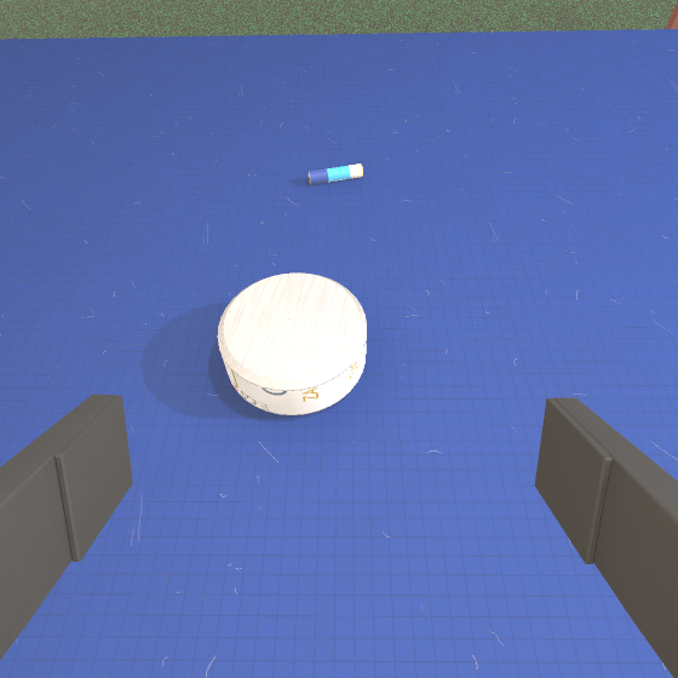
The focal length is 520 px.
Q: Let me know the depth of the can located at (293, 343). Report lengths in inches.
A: 11.2
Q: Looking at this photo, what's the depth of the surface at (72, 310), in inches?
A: 13.7
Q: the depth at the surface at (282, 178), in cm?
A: 43.3
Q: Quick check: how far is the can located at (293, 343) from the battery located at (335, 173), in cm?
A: 19.4
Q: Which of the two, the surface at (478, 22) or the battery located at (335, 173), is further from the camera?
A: surface at (478, 22)
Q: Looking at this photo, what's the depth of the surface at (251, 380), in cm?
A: 27.5
